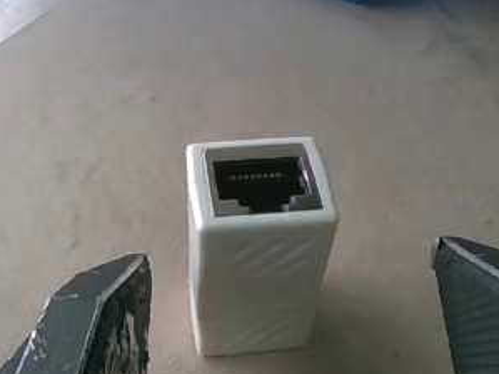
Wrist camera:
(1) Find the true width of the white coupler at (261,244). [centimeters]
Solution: 2.1 centimeters
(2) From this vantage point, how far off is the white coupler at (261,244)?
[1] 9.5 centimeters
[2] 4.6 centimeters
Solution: 1
